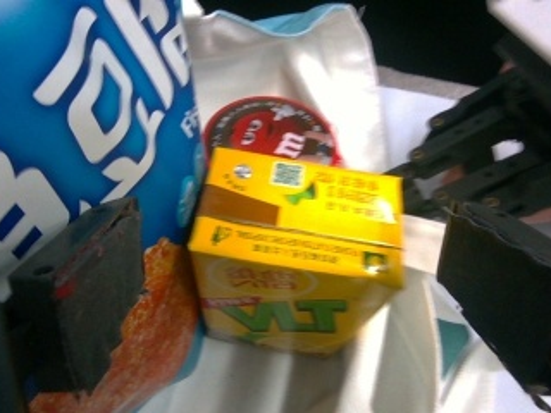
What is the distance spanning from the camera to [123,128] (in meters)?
0.087

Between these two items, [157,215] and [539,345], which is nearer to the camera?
[539,345]

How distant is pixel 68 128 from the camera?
0.069 meters

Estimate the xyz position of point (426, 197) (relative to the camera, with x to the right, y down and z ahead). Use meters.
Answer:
(0.085, -0.005, 0.216)

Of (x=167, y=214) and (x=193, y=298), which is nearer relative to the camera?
(x=167, y=214)

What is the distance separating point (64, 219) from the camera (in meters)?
0.065

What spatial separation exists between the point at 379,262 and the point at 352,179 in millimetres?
29

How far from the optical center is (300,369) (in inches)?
7.49

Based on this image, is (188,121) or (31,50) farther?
(188,121)

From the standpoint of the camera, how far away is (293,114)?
0.601ft

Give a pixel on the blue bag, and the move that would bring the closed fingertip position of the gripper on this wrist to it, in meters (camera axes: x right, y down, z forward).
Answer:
(21, 129), offset (-0.046, -0.020, -0.055)

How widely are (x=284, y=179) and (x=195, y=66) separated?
4.79 inches

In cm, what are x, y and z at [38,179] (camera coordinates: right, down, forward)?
(-4.2, -0.5, 6.3)

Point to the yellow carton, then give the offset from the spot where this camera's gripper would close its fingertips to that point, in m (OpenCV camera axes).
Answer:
(297, 258), offset (0.002, 0.007, -0.007)

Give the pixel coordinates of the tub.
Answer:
(271, 129)

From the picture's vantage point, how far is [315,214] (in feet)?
0.375

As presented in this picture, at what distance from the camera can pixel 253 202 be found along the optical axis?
115 mm

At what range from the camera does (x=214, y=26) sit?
18.3 cm

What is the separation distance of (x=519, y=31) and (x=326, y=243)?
11.5 centimetres

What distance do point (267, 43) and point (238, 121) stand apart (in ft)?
0.177
